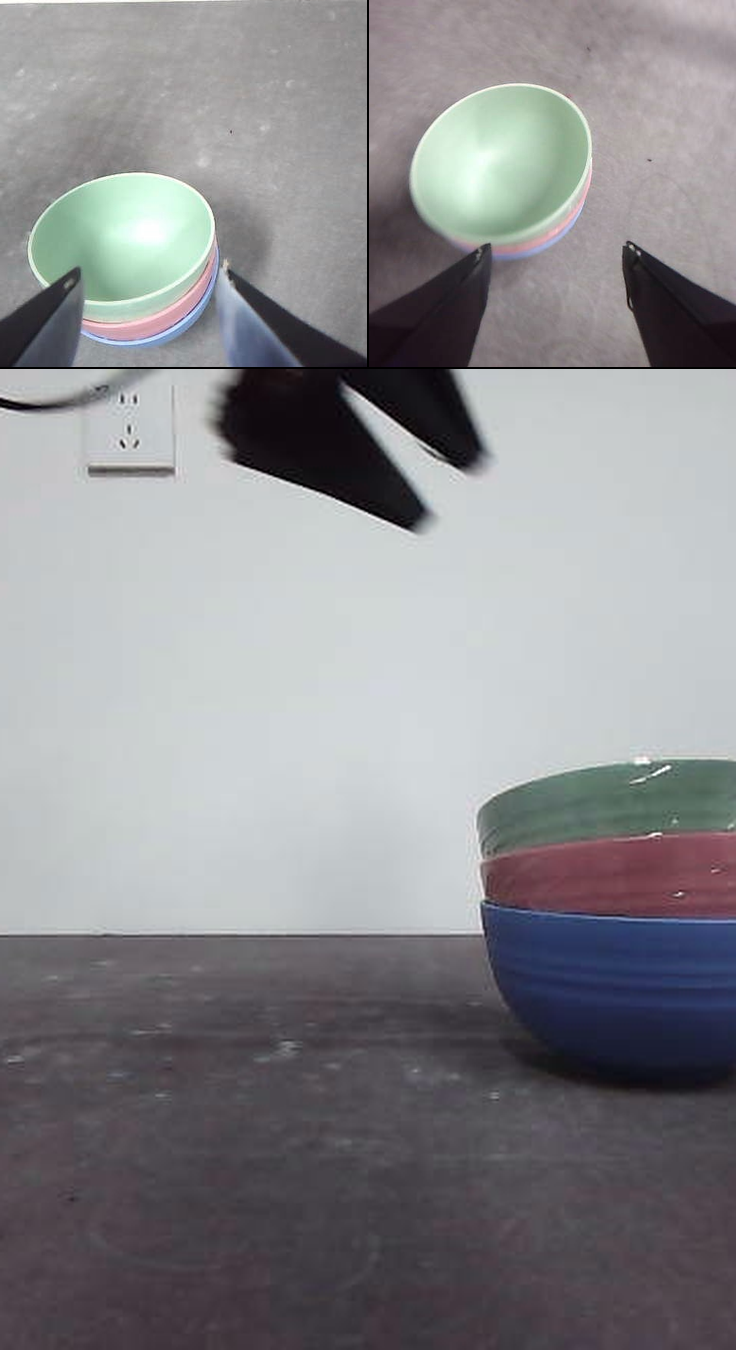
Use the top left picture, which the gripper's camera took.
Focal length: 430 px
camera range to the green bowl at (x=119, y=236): 41.9 cm.
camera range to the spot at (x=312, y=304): 39.1 cm.
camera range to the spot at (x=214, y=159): 51.1 cm.
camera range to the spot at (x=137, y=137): 55.1 cm.
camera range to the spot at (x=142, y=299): 28.9 cm.
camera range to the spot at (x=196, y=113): 56.2 cm.
